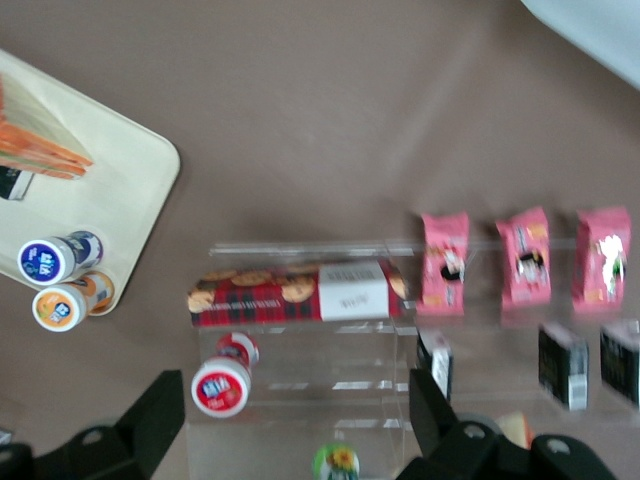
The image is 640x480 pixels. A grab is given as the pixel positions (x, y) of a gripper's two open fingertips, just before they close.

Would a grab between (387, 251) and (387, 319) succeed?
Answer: No

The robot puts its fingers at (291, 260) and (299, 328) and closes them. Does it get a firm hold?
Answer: Yes

